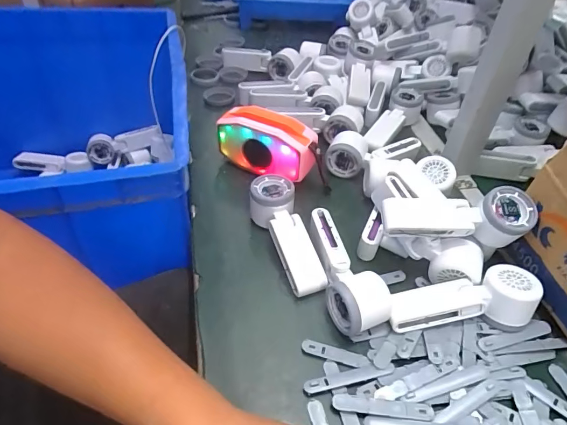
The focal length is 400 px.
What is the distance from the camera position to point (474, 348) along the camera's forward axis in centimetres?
42.6

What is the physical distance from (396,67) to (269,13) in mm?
386

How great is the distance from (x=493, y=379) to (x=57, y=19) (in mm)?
896

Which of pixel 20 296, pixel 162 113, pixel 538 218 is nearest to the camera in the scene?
pixel 20 296

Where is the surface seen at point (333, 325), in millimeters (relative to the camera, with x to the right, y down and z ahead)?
(56, 126, 450)

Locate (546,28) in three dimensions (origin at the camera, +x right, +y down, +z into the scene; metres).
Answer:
(0.546, -0.383, 0.822)

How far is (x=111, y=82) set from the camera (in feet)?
2.79

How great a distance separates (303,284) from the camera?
18.29 inches

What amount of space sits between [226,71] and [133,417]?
2.358 ft

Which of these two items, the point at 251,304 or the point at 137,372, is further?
the point at 251,304

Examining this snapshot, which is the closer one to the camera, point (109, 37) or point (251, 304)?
point (251, 304)

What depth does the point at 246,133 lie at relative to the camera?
1.881 ft

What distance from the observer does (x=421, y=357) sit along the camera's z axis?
1.381 feet

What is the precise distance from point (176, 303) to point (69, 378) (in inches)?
8.15

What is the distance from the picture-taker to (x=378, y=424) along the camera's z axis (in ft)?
1.24

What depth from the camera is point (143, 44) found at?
2.542 ft

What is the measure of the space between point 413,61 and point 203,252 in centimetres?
59.2

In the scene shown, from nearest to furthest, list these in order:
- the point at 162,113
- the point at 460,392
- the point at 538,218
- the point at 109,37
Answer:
the point at 460,392
the point at 538,218
the point at 109,37
the point at 162,113

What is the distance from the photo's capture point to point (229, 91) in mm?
760

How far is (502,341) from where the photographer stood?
437mm

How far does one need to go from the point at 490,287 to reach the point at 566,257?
0.259 ft

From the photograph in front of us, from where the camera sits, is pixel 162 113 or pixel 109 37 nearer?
pixel 109 37

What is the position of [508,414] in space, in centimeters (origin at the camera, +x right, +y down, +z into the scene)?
(21.6, 19.4, 38.2)
